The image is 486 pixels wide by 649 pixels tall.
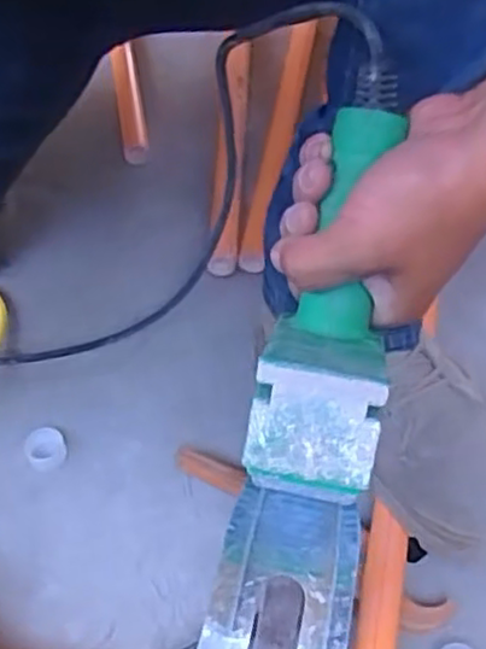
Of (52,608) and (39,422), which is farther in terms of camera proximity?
(39,422)

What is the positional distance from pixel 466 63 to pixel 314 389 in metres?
0.170

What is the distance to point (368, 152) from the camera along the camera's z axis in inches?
14.04

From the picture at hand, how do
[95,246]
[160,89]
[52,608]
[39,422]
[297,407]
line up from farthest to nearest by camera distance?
[160,89], [95,246], [39,422], [52,608], [297,407]

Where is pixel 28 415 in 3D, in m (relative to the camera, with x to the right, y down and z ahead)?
(-0.166, 0.071, 0.624)

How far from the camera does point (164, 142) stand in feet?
2.682

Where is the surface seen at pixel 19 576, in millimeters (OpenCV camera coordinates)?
(-150, 170, 537)

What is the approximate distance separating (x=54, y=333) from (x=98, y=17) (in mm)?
288

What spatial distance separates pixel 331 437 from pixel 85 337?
41.5 centimetres

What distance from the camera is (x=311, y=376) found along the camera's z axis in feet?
0.993

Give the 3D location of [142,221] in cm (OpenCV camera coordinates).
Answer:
(-9.4, -9.7, 76.4)

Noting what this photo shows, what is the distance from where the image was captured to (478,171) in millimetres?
324

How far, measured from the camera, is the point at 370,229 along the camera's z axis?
333 mm

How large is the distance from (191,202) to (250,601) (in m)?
0.500

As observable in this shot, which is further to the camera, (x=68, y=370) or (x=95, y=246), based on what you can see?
(x=95, y=246)

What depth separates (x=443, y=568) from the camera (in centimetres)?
52.7

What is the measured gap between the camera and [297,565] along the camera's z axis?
342mm

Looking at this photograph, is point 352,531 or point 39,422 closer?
point 352,531

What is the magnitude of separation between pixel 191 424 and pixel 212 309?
0.383ft

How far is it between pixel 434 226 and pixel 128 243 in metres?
0.463

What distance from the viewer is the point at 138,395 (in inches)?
25.06

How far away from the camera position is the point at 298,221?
0.370 metres

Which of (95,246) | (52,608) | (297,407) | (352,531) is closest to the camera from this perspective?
(297,407)
